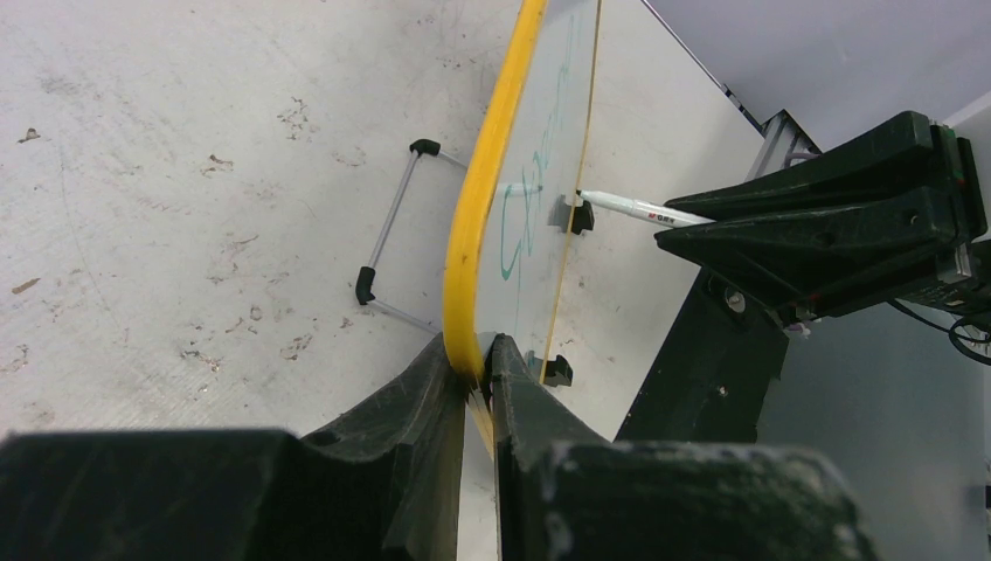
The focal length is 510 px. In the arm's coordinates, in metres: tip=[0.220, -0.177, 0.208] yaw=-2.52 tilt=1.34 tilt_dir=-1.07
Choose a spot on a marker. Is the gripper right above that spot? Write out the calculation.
Marker: pixel (665, 216)
Going straight down, the gripper lands at: (333, 430)
Offset right in the picture ≈ 0.129 m
Offset up in the picture ≈ 0.103 m
Picture right, in the arm's axes = (cos(yaw), sin(yaw)) = (cos(-2.52), sin(-2.52)) = (-0.813, -0.582)
Picture up, in the arm's axes = (-sin(yaw), cos(yaw)) = (0.582, -0.813)
Move = offset right · picture right + offset up · picture up = 0.129 · (-0.813, -0.582) + 0.103 · (0.582, -0.813) = (-0.045, -0.159) m
New position = tip + move = (0.220, -0.177) + (-0.045, -0.159) = (0.175, -0.336) m
Length of the move = √((-0.045)² + (-0.159)²) = 0.165 m
Lined up (within 0.02 m)? 0.165 ≥ 0.02, so no
